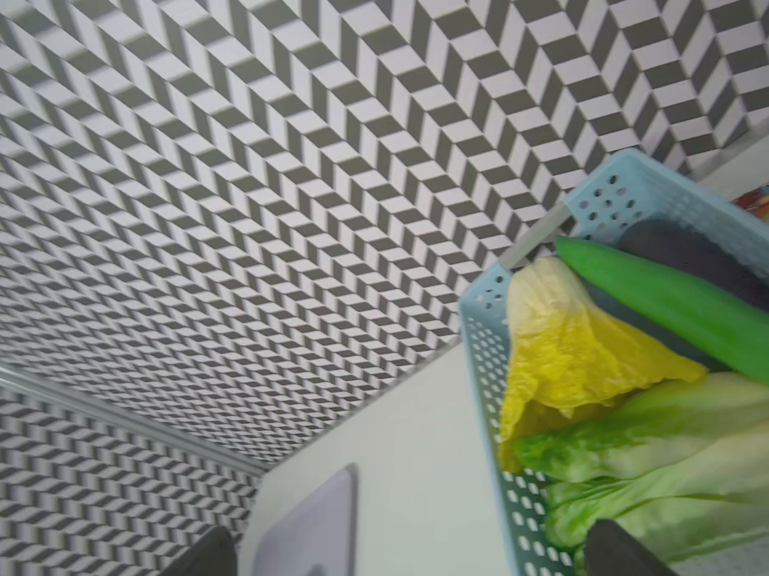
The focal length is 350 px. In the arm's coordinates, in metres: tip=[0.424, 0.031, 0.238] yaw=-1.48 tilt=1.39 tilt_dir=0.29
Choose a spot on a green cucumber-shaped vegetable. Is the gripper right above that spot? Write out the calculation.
Green cucumber-shaped vegetable: at (707, 324)
Going straight down, the gripper lands: below the picture
Gap right in the picture ≈ 0.099 m
Gap up in the picture ≈ 0.108 m
Picture right, in the arm's axes = (cos(yaw), sin(yaw)) = (cos(-1.48), sin(-1.48)) = (0.091, -0.996)
Picture up, in the arm's axes = (-sin(yaw), cos(yaw)) = (0.996, 0.091)
Move = gap right · picture right + gap up · picture up = 0.099 · (0.091, -0.996) + 0.108 · (0.996, 0.091) = (0.117, -0.089) m
Target = tip + move = (0.424, 0.031) + (0.117, -0.089) = (0.541, -0.058) m
Distance to move = √(0.117² + (-0.089)²) = 0.147 m
Lined up (within 0.02 m)? 0.147 ≥ 0.02, so no
